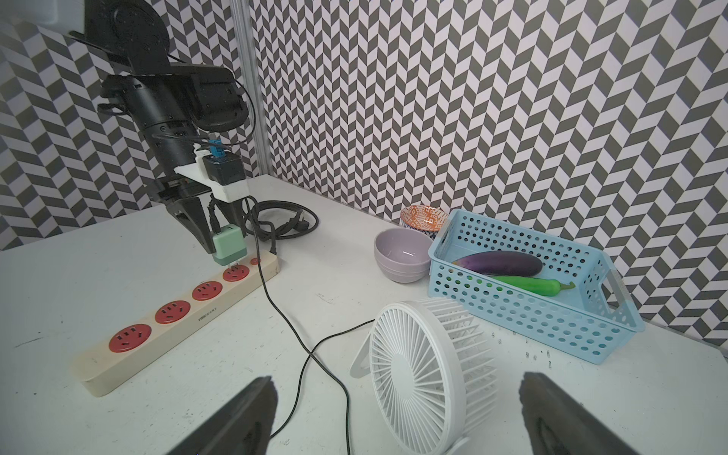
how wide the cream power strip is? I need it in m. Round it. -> My estimate is 0.05 meters.
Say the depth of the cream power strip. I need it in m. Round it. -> 0.36 meters.
